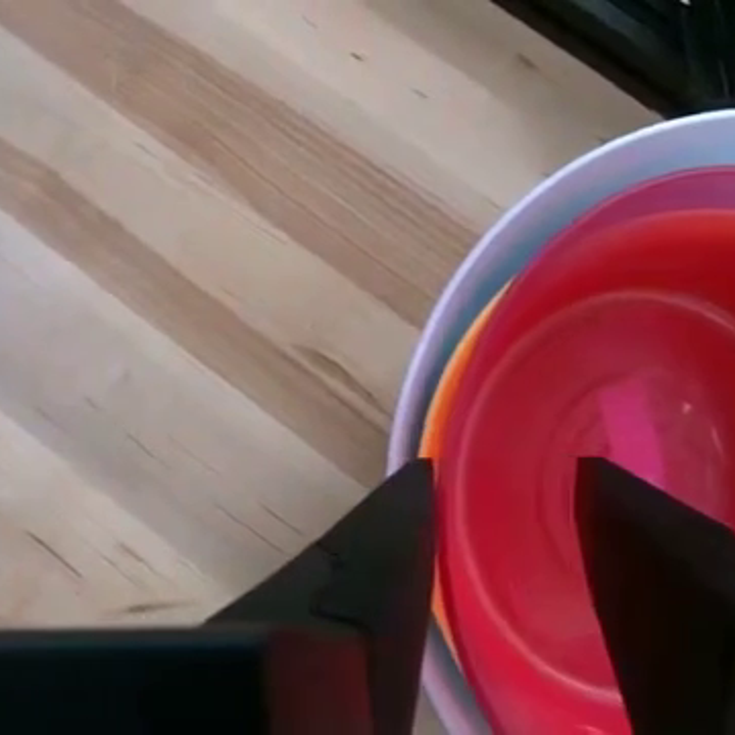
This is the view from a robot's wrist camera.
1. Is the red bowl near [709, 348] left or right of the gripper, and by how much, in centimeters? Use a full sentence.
Taken left-right from the claw, the red bowl near [709, 348] is located 5.1 centimeters right.
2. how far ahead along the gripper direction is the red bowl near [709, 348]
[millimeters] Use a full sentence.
In the gripper's forward direction, the gap from the tips to the red bowl near [709, 348] measures 55 millimeters.
